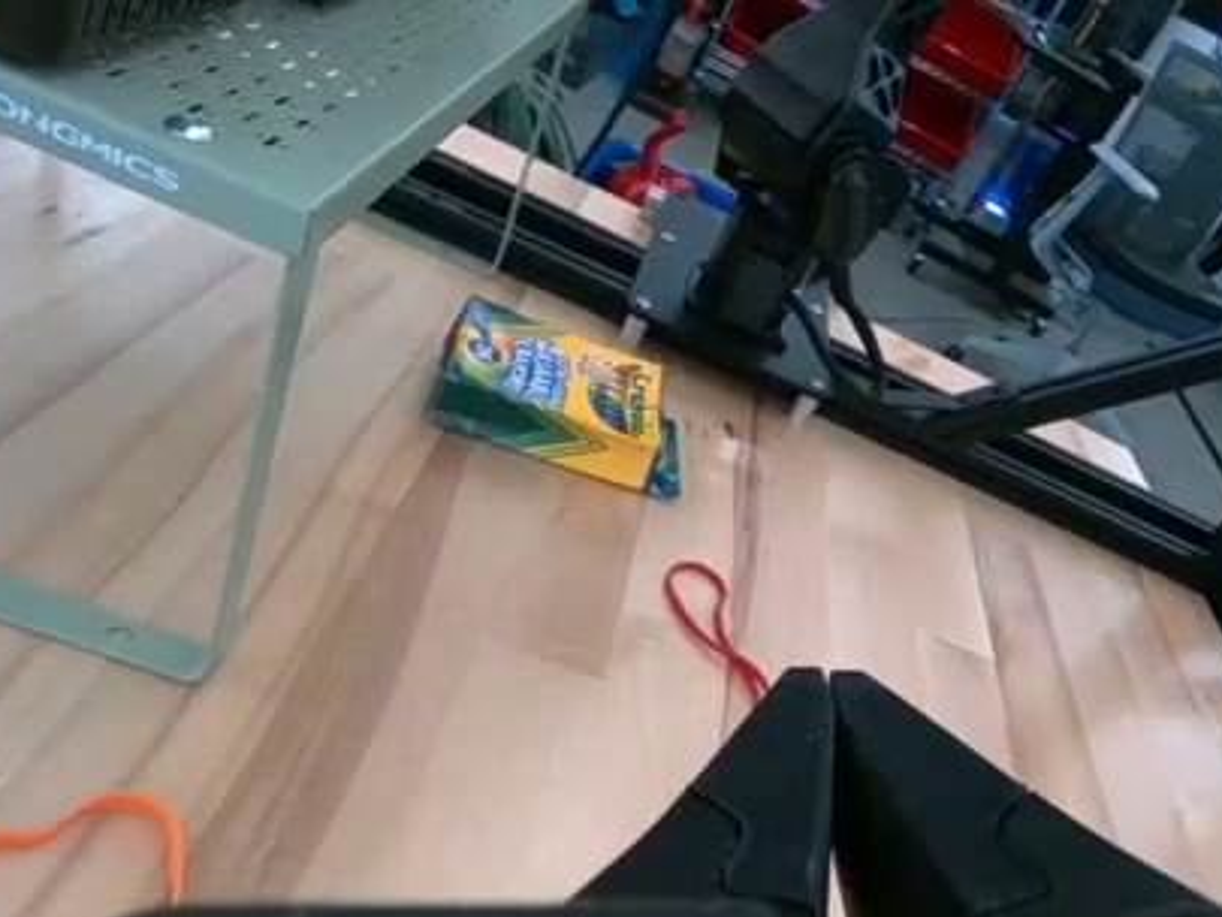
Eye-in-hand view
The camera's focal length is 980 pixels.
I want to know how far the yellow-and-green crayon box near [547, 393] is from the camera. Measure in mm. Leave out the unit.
429

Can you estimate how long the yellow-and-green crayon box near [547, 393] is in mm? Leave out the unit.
98

